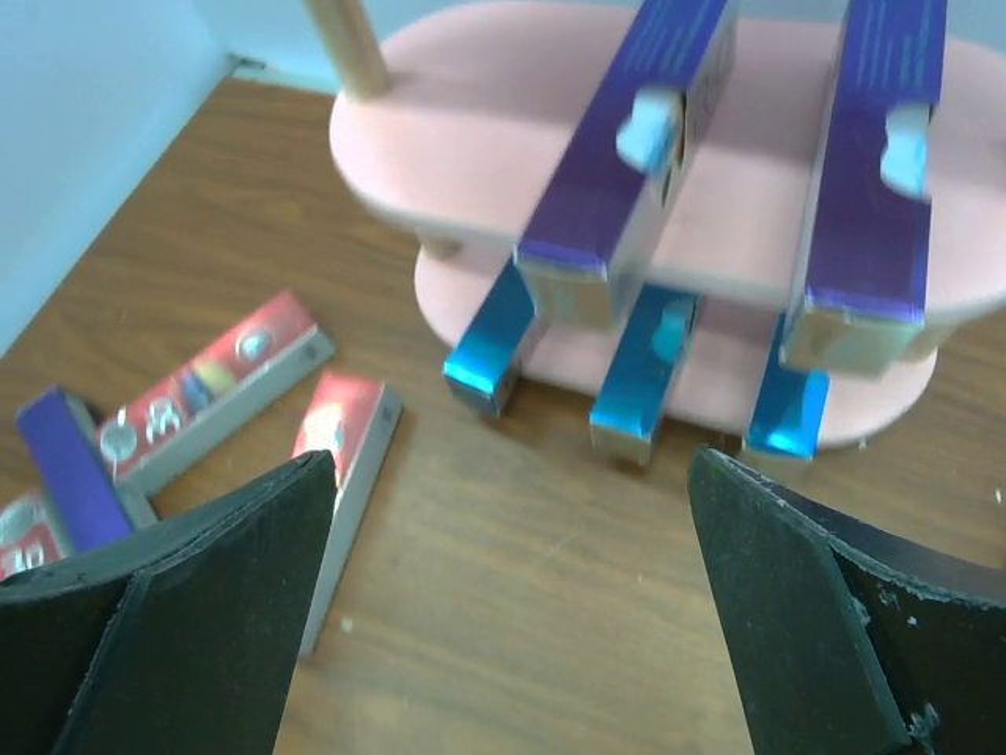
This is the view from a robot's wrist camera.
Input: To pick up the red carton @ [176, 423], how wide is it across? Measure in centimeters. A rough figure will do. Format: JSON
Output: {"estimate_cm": 7}
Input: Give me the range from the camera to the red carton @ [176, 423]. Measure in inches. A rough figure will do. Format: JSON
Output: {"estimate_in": 19}
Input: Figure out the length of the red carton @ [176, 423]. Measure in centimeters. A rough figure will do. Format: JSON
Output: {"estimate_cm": 19}
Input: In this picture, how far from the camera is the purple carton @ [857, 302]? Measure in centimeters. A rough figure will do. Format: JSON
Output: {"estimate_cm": 22}
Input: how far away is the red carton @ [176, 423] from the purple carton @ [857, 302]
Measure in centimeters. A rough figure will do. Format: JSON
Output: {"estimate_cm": 48}
